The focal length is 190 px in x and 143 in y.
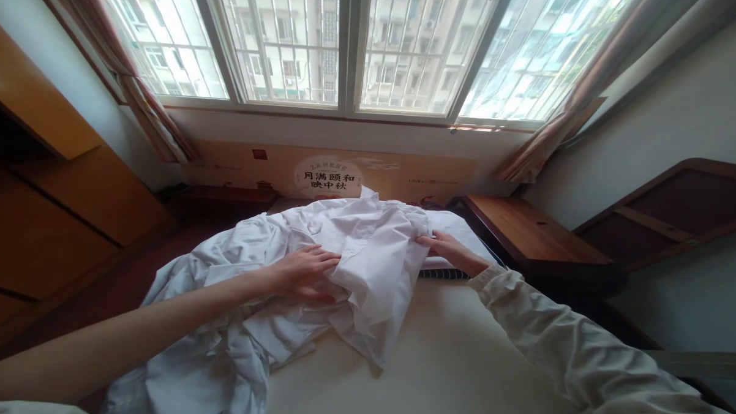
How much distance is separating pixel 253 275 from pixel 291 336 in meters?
0.149

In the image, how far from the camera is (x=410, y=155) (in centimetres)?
148.7

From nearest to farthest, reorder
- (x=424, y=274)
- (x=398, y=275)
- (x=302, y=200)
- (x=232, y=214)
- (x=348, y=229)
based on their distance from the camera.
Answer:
1. (x=398, y=275)
2. (x=424, y=274)
3. (x=348, y=229)
4. (x=232, y=214)
5. (x=302, y=200)

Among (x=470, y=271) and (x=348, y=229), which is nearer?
(x=470, y=271)

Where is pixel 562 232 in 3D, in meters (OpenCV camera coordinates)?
(1.121, 0.195, 1.207)

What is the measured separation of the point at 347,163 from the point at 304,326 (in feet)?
4.211

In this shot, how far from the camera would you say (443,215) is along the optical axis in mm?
694

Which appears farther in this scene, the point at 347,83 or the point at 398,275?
the point at 347,83

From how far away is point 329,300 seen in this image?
37.1 centimetres

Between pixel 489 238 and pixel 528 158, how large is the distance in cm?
80.2

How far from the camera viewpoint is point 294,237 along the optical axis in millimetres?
500

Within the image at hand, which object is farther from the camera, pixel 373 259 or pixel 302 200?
pixel 302 200

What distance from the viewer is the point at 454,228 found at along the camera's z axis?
0.607 m

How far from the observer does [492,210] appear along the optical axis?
1249 millimetres

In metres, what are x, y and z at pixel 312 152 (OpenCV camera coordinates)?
(-0.395, -0.502, 1.346)

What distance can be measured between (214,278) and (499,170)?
1722 millimetres

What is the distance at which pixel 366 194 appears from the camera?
673mm

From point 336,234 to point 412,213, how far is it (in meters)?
0.226

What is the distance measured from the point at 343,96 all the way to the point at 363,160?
49.2 centimetres

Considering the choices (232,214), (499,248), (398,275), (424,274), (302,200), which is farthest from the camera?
(302,200)

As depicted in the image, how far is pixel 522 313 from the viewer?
0.310m

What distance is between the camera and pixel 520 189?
5.032 feet

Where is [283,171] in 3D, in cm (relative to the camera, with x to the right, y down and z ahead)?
(-65.7, -36.2, 146.4)
